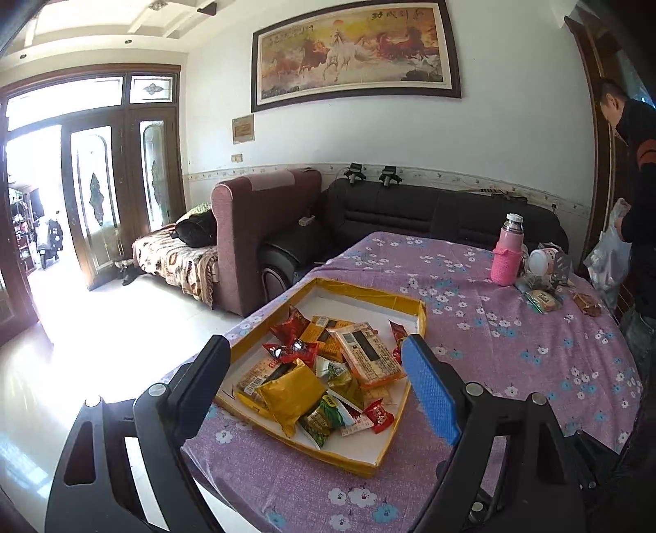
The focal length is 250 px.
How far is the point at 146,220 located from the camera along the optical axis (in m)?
2.60

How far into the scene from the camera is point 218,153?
2.58m

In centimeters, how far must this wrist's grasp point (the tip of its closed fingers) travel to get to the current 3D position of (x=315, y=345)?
22.2

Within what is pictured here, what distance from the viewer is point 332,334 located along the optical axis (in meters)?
0.36

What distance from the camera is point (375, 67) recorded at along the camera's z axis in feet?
4.82

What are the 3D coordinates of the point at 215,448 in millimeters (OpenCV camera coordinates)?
(-112, 200, 213)

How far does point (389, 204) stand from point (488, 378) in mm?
1493

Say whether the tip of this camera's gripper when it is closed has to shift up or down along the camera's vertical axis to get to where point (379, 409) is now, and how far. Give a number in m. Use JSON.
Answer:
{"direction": "down", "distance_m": 0.125}

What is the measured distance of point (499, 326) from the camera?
399mm

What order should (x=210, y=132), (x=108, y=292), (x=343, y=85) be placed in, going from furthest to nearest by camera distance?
1. (x=210, y=132)
2. (x=108, y=292)
3. (x=343, y=85)

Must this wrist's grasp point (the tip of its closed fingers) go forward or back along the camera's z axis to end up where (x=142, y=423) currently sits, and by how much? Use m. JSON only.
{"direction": "back", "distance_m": 0.079}

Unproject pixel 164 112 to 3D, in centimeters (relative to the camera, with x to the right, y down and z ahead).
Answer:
(-195.1, -201.8, 235.7)

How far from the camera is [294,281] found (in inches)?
59.94

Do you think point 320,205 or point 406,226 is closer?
point 406,226

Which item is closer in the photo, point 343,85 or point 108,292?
point 343,85

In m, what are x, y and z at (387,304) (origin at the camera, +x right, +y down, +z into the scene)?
(0.134, 0.067, 0.457)

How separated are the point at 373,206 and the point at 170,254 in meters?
1.65

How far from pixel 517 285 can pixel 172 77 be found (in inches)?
155.78

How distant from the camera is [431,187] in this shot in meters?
1.63

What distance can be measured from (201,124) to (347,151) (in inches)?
78.22

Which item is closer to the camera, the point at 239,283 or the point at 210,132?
the point at 239,283

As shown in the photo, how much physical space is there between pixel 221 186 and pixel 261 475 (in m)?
1.40

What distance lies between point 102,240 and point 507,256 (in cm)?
336.9

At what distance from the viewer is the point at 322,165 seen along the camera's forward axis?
6.720 feet

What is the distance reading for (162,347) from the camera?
4.508ft

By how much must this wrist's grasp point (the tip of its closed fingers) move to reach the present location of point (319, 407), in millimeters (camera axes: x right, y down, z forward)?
(4, 112, 110)

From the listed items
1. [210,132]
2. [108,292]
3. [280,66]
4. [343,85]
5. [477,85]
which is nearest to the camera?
[477,85]
